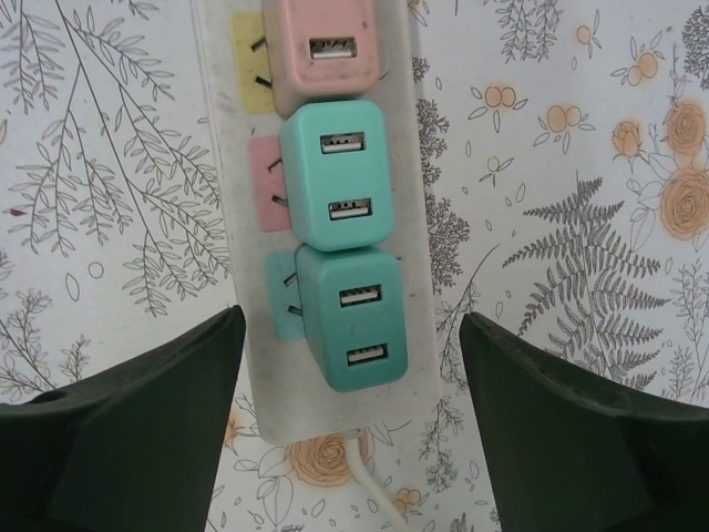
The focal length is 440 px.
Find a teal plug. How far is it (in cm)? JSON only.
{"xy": [334, 141], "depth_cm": 11.9}
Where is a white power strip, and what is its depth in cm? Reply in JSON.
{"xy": [299, 409], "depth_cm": 17.1}
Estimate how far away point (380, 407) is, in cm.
17.9
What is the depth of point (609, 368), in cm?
24.6
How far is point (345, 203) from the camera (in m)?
0.122
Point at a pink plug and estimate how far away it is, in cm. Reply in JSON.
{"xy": [324, 47], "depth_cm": 11.4}
